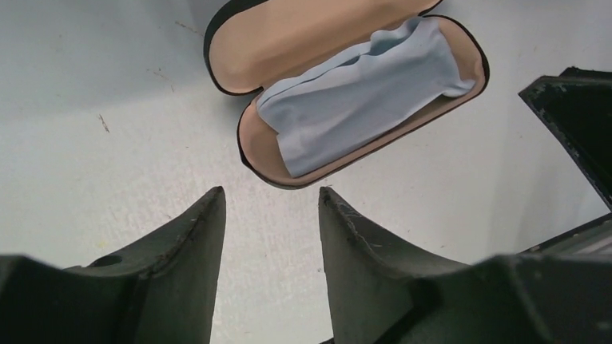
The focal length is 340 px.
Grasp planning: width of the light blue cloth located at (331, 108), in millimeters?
55 millimeters
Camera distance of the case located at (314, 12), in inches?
7.8 inches
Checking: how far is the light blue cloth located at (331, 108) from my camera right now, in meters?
0.201 meters
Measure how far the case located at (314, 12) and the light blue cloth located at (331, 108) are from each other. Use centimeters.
5.6 centimeters
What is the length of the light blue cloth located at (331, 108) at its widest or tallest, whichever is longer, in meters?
0.118 meters
